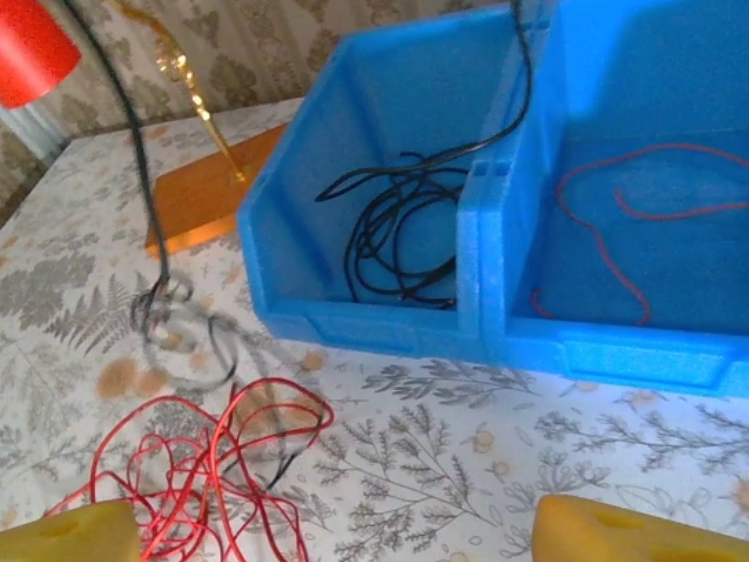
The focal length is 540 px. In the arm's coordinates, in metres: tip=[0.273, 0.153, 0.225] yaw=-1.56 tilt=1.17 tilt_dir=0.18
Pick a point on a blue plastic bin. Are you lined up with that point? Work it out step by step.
Blue plastic bin: at (642, 69)
Where the gripper would land, going straight down: below the image
Error right in the image ≈ 0.173 m
Error up in the image ≈ 0.327 m
Image right, in the arm's axes = (cos(yaw), sin(yaw)) = (cos(-1.56), sin(-1.56)) = (0.011, -1.000)
Image up, in the arm's axes = (-sin(yaw), cos(yaw)) = (1.000, 0.011)
Move = error right · image right + error up · image up = 0.173 · (0.011, -1.000) + 0.327 · (1.000, 0.011) = (0.329, -0.169) m
Goal = tip + move = (0.273, 0.153) + (0.329, -0.169) = (0.602, -0.016) m
Distance to move = √(0.329² + (-0.169)²) = 0.370 m
Lined up (within 0.02 m)? 0.370 ≥ 0.02, so no
